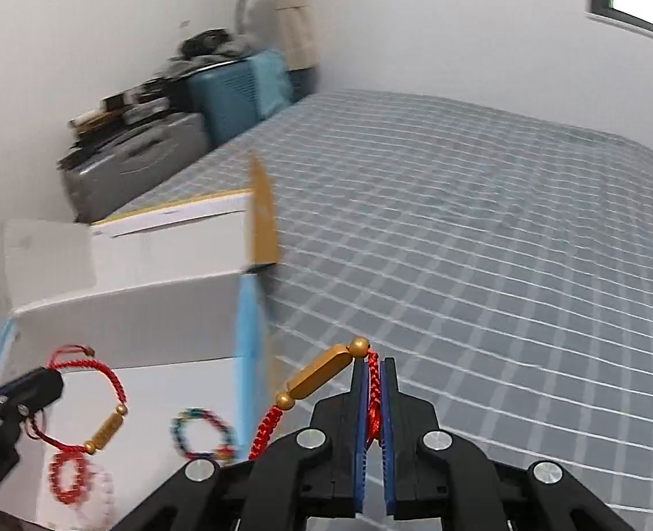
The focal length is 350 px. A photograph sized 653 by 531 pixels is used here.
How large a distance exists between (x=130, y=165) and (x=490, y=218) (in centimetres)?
90.7

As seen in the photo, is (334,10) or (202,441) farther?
(334,10)

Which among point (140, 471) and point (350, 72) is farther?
point (350, 72)

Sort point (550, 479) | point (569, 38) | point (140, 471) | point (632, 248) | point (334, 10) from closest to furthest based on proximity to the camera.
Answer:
point (550, 479), point (140, 471), point (632, 248), point (569, 38), point (334, 10)

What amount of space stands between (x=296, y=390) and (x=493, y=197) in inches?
25.59

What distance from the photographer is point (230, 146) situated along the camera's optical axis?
997 millimetres

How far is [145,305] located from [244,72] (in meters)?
0.99

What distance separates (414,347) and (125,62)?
47.97 inches

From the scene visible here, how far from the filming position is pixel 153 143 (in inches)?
35.54

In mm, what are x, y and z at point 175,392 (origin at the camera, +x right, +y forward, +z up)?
(-174, 355, -138)

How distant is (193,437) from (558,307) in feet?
1.55

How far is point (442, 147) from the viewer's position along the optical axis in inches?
33.09

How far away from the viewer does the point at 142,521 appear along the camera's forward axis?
0.164 feet

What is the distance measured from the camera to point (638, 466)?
200mm

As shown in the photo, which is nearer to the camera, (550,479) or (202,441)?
(550,479)

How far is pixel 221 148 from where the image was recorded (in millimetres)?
1004

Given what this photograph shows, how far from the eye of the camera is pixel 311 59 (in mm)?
1181

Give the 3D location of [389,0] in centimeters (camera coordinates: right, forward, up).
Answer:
(17.3, 94.3, 90.7)

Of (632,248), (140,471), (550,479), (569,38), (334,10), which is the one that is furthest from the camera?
(334,10)

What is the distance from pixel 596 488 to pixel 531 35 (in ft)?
3.69

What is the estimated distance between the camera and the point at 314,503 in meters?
0.06

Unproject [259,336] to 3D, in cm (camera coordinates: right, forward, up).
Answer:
(-5.8, 29.6, -5.9)

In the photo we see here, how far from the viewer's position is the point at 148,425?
32.4 cm
